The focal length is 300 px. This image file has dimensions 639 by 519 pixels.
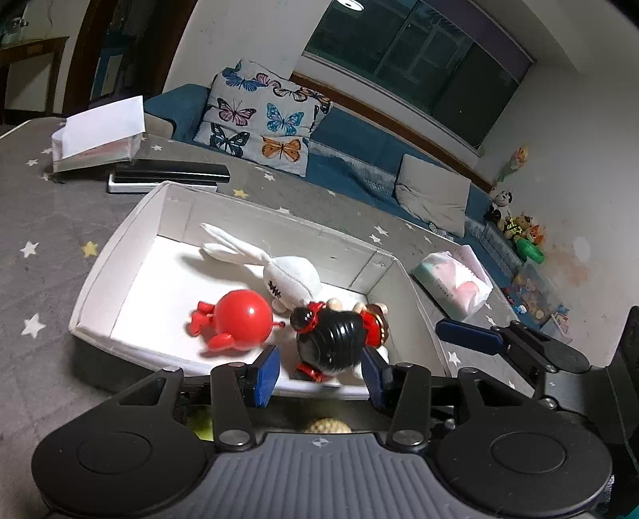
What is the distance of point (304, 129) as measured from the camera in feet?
4.84

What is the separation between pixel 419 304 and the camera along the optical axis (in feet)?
1.00

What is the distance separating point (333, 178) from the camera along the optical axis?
164.4 centimetres

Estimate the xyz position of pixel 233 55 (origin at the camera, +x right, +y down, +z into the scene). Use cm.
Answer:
(-55.7, -142.0, 140.0)

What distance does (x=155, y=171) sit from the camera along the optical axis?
0.33 meters

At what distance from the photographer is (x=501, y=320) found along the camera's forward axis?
56.0cm

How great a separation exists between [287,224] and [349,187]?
1457 millimetres

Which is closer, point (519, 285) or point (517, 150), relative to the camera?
point (519, 285)

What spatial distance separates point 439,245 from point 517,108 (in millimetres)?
2819

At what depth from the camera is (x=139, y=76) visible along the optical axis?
2.24 meters

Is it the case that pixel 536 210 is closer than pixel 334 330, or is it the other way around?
pixel 334 330

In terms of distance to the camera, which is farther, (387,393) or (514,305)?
(514,305)

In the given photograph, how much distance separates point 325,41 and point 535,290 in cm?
249.1

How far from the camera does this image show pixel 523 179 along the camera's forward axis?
2068 millimetres

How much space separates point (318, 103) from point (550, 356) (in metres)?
1.69

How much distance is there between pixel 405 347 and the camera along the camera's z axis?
0.981ft

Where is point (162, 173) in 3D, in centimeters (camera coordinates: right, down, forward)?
(-20.9, -14.2, 33.1)
